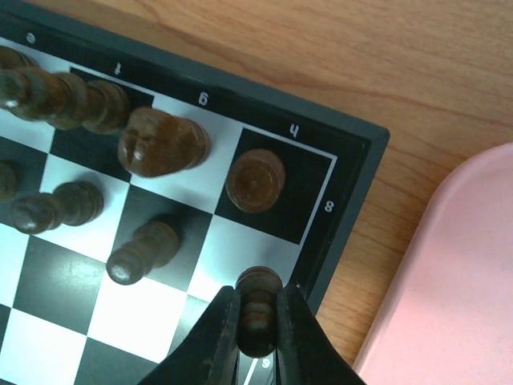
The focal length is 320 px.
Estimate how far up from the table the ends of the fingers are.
I'd estimate 3.3 centimetres.
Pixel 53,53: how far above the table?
Its height is 1.7 centimetres.
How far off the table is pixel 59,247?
It's 1.7 centimetres up.
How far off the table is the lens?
It's 12.2 centimetres up.
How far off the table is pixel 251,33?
It's 0.0 centimetres up.
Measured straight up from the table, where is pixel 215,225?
It's 1.7 centimetres up.
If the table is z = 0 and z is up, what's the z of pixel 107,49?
Its height is 1.7 centimetres.
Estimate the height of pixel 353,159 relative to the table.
It's 1.6 centimetres up.
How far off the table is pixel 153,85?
Its height is 1.7 centimetres.
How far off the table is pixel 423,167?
Its height is 0.0 centimetres.
